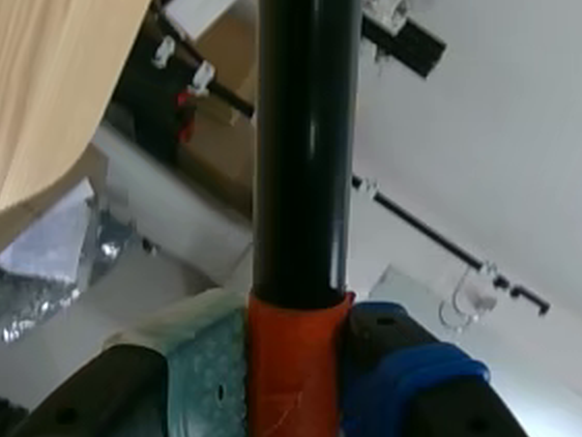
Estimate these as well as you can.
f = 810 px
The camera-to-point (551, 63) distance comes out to 1.67 m.
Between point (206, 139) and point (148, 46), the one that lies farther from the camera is point (206, 139).
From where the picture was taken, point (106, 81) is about 0.47 m away.
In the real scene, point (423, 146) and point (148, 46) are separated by 0.81 m, point to point.
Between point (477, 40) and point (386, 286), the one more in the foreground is point (477, 40).
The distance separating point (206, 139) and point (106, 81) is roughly 1.79 m.
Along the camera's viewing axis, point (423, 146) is 2.23 m out.
